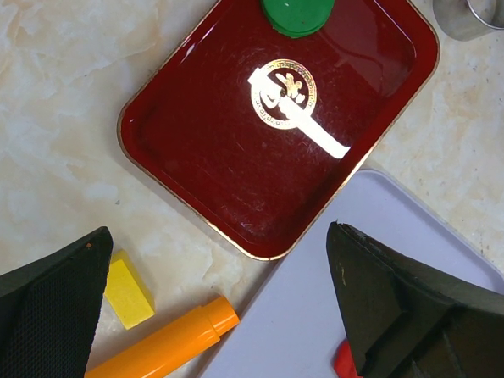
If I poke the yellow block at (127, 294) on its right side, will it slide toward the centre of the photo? No.
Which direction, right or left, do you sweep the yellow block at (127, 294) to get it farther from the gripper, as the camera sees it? Left.
